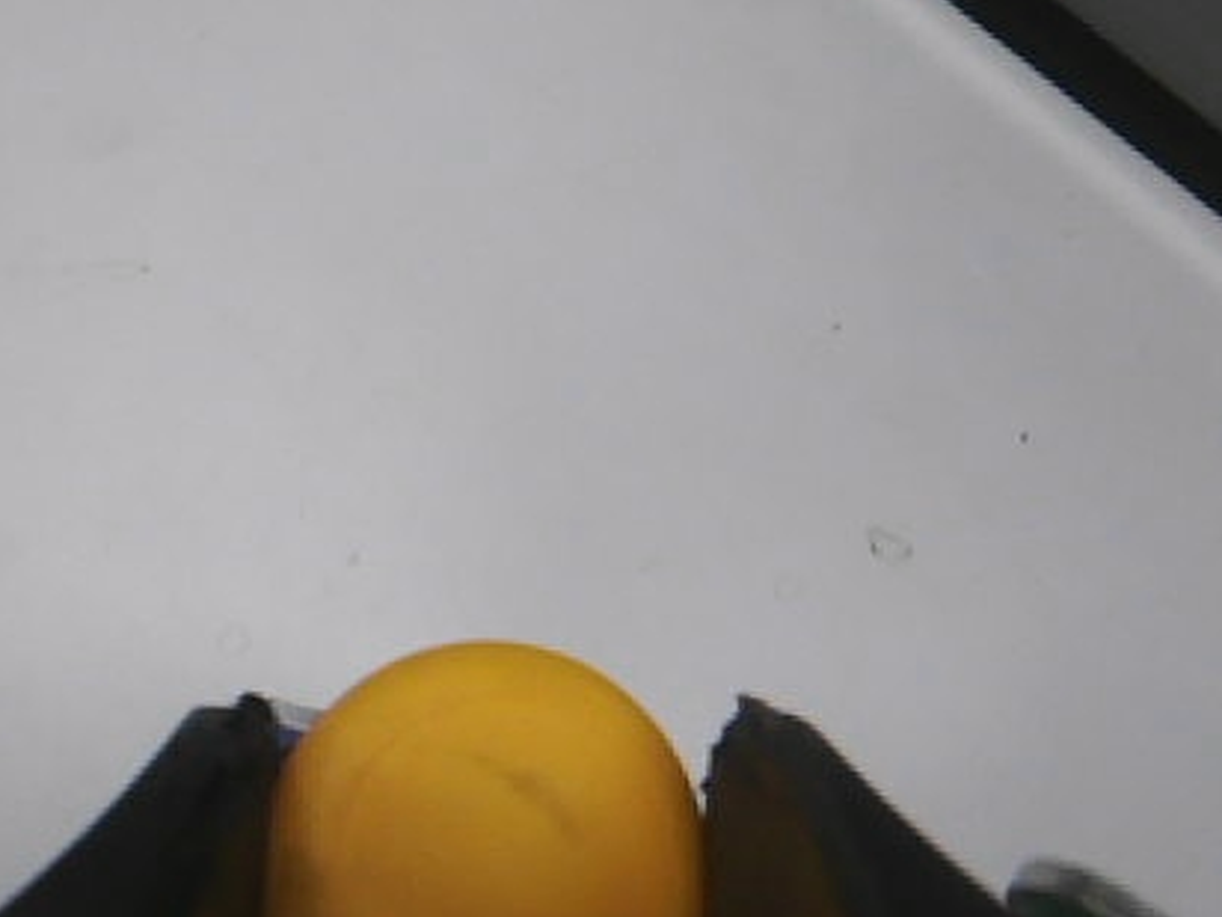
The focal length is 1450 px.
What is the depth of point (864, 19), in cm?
32.0
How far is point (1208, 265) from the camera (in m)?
0.32
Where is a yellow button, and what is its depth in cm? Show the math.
Position in the image: (484, 823)
Endpoints: (268, 878), (700, 899)
Span in pixels = sqrt((700 - 268)^2 + (899 - 878)^2) = 433 px
Actual span ≈ 3.5 cm
Distance = focal length * actual span / span in pixels = 1450 * 3.5 / 433 = 11.7 cm
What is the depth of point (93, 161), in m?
0.28
